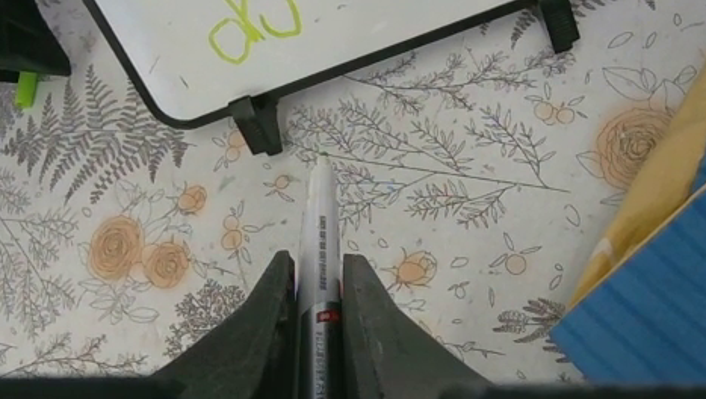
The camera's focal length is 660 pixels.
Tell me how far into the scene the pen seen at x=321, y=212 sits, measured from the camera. Close to 17.0 cm.
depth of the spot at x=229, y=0 Roughly 31.7 cm from the viewpoint.
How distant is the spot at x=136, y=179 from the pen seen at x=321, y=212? Estimated: 25.7 cm.
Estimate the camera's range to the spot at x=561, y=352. 28.3 cm, roughly.
